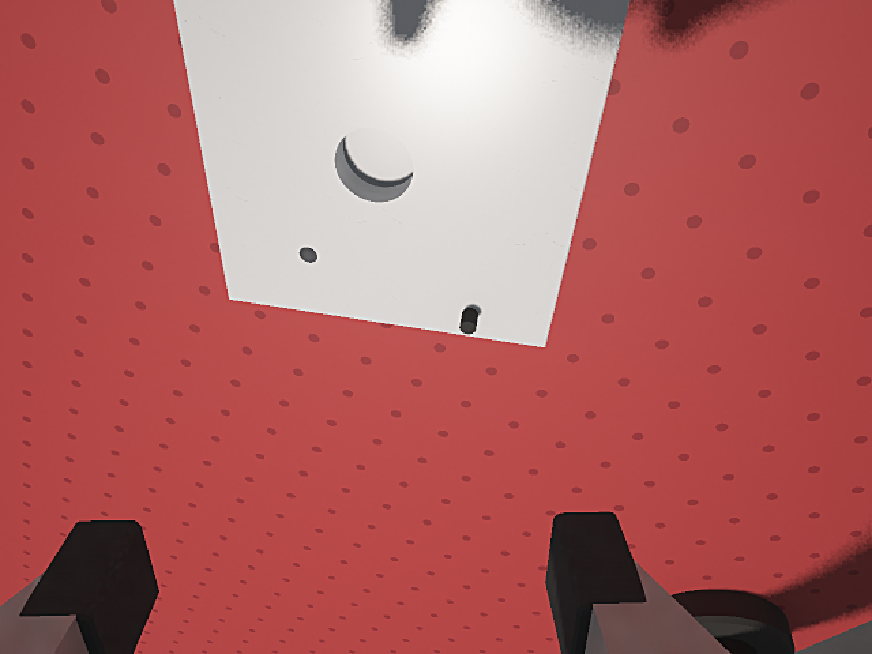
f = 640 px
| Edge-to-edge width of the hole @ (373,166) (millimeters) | 29 |
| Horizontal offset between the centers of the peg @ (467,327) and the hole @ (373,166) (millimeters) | 73 |
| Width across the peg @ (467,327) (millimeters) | 7 |
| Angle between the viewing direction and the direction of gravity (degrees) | 41 |
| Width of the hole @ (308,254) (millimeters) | 7 |
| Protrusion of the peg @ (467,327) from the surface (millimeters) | 9 |
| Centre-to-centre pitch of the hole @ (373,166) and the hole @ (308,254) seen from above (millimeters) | 50 |
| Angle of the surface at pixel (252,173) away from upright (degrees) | 90 |
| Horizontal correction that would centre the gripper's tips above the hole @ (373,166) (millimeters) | 31 |
